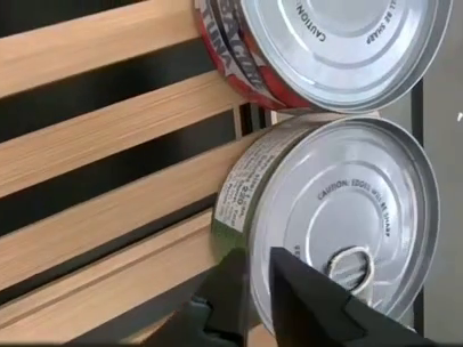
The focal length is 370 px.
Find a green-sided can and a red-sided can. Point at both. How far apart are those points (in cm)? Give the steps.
Green-sided can: at (343, 223), depth ≈ 13.1 cm
Red-sided can: at (338, 46), depth ≈ 11.2 cm
Difference across the image ≈ 5.5 cm
Depth difference = 13.1 - 11.2 = 1.9 cm
Straight-line distance = √(difference across the image² + depth difference²) = √(5.5² + 1.9²) = 5.8 cm
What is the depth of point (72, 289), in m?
0.126
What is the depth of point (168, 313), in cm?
14.4
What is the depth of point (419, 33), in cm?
12.2
